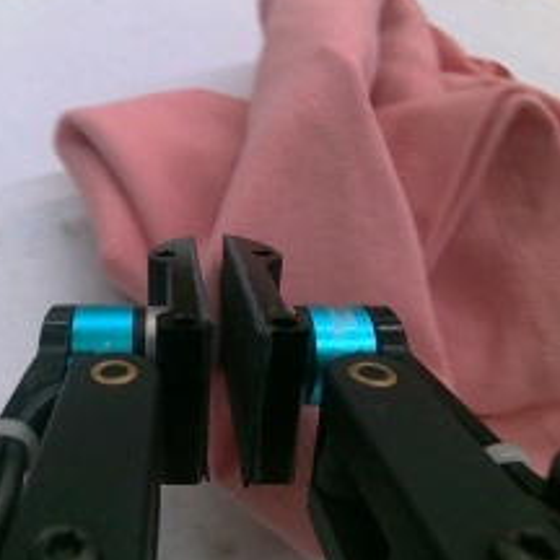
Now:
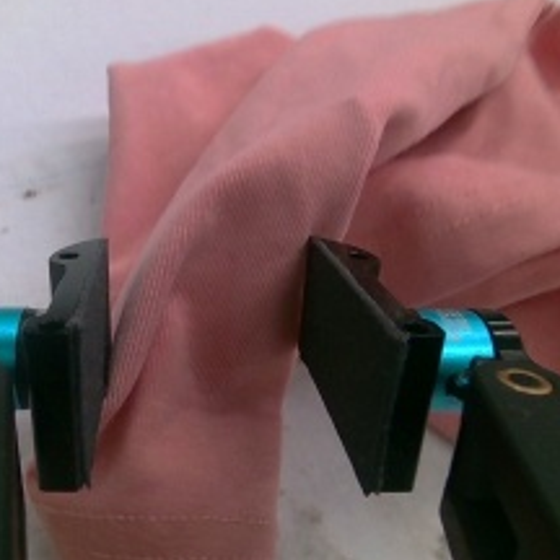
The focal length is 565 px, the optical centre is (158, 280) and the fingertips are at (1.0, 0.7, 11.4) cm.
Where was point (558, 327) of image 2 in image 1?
[476, 330]
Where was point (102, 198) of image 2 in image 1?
[40, 251]
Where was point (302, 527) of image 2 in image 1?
out of view
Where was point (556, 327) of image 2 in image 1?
[474, 330]
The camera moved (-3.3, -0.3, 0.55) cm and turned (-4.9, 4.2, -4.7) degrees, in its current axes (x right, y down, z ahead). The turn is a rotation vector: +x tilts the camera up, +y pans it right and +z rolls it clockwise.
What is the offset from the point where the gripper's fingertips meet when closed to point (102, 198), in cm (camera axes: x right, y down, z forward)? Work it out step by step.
Same point in image 1: (40, 251)
Lens distortion: small
With the camera's turn undone = (40, 251) rotated by (4.9, -4.2, 4.7) degrees = (0, 190)
Disparity in x = 0 - 102 = -102 px
Pixels from centre = 0 - 158 = -158 px
Depth = (focal length · move right - pixels from centre · move ahead) / disparity = (565 · (-3.3) - (-158) · 0.55) / (-102) = (-1864.5 - (-86.9)) / (-102) = -1777.6 / (-102) = 17.4 cm
Right of the camera = (x - centre x) · depth / focal length = (102 - 158) · 17.4 / 565 = -1.7 cm
Down from the camera = (y - centre y) · depth / focal length = (198 - 280) · 17.4 / 565 = -2.5 cm
From the fingertips = (right, down, depth) - fingertips = (-1.7, -2.5, 17.4) - (1.0, 0.7, 11.4) = (-2.7, -3.2, 6.0) cm
Between the fingers? no
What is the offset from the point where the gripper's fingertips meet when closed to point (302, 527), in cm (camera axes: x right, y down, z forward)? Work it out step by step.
Same point in image 1: out of view, so can't triangulate
Estimated depth ≈ 12.1 cm
Right of the camera = (x - centre x) · depth / focal length = (302 - 158) · 12.1 / 565 = 3.1 cm
Down from the camera = (y - centre y) · depth / focal length = (527 - 280) · 12.1 / 565 = 5.3 cm
From the fingertips = (right, down, depth) - fingertips = (3.1, 5.3, 12.1) - (1.0, 0.7, 11.4) = (2.1, 4.6, 0.7) cm
Between the fingers? no
